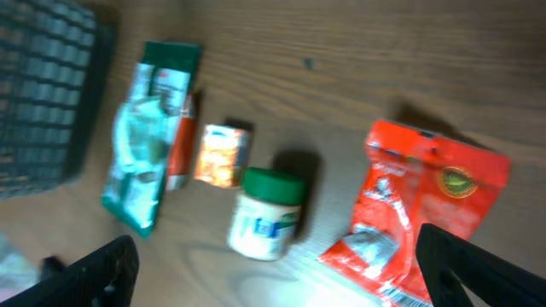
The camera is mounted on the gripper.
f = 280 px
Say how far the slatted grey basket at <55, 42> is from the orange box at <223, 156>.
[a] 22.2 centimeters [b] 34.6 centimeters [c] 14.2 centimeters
[b]

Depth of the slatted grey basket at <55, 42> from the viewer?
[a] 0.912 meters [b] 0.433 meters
[b]

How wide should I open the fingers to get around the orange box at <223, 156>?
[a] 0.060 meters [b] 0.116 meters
[a]

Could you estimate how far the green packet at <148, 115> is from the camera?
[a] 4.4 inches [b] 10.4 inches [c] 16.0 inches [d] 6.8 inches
[c]

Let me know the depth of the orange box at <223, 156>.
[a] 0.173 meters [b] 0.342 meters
[b]

